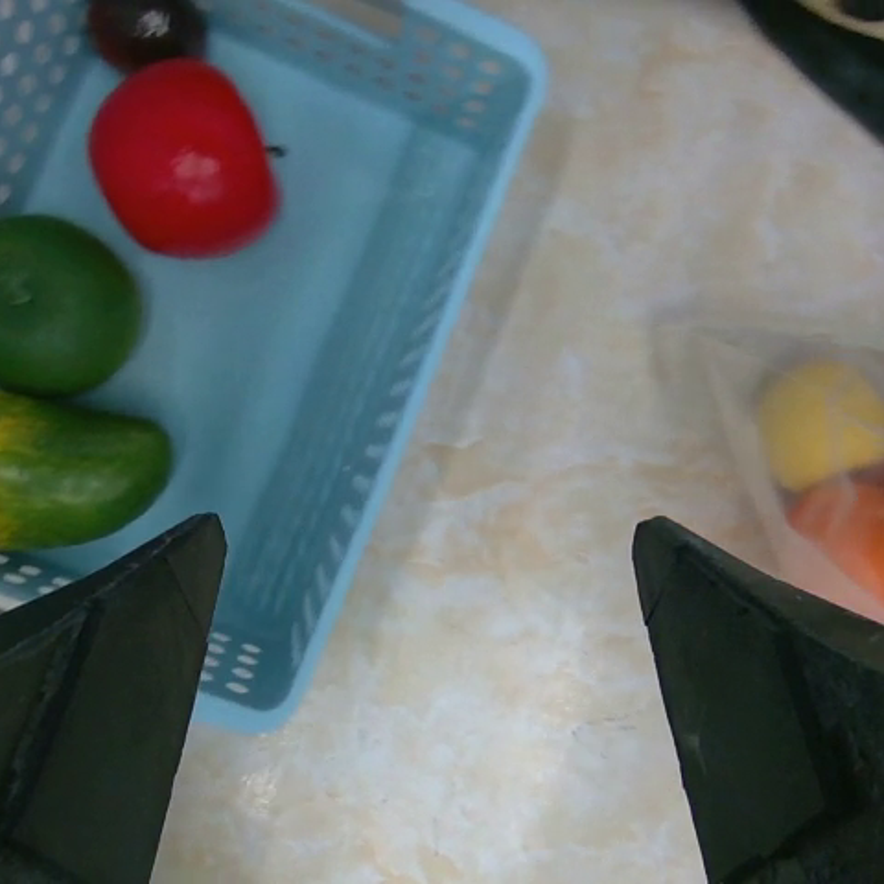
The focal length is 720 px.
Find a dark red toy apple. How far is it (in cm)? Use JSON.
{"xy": [177, 146], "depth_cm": 27.3}
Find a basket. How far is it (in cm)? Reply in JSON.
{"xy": [282, 363], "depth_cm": 35.1}
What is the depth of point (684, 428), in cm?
38.3
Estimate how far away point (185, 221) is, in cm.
28.8
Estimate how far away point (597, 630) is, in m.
0.374
